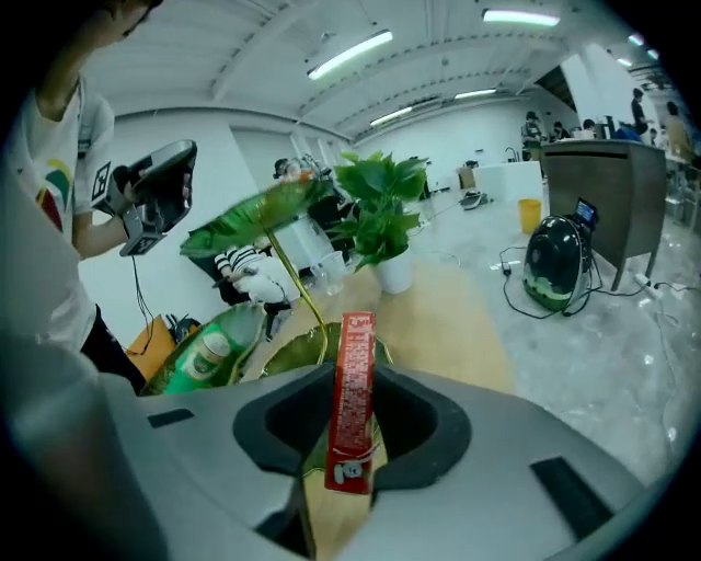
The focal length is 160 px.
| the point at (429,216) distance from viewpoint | 259.8 centimeters. |
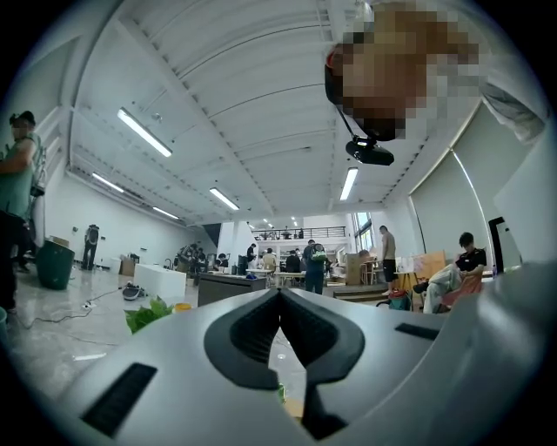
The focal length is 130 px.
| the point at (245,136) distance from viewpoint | 192.0 centimeters. |
